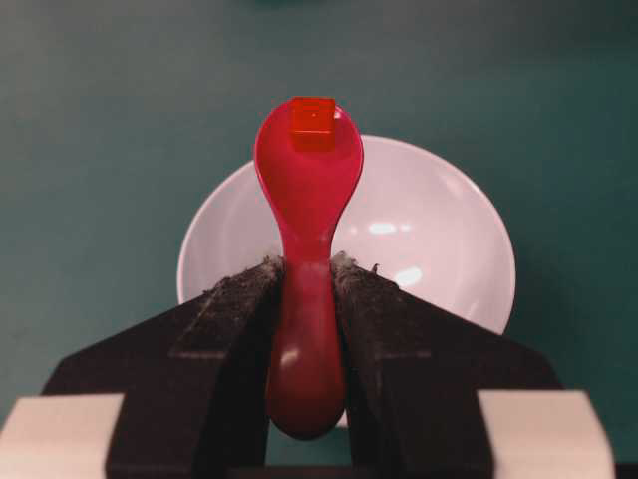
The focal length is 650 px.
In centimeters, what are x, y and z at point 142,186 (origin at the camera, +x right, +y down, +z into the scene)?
(-11.5, -4.1, 43.0)

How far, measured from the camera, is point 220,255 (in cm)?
33.6

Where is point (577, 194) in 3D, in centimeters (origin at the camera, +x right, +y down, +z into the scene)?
(16.5, -3.4, 40.6)

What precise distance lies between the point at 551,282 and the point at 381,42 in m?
0.240

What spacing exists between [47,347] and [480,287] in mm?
238

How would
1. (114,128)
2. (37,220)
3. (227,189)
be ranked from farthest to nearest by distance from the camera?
(114,128), (37,220), (227,189)

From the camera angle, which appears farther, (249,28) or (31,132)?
(249,28)

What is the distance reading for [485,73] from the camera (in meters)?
0.476

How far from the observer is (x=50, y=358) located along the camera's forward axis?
358 mm

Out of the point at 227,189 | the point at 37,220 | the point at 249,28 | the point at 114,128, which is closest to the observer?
the point at 227,189

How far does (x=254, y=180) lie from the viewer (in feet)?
1.147

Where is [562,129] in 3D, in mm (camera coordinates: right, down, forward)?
(168, -81, 439)

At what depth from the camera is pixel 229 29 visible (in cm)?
52.6

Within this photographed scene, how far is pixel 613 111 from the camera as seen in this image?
17.59 inches

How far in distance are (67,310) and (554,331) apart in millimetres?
275

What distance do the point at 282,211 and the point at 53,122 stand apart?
365mm

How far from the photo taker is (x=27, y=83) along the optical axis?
0.500 meters

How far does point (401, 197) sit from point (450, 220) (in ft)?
0.107

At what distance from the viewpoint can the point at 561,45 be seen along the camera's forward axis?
0.490 m

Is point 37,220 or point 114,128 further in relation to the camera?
point 114,128

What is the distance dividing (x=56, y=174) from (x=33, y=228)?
0.046 meters

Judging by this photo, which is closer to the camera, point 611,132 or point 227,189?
point 227,189

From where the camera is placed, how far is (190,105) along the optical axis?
1.557 ft
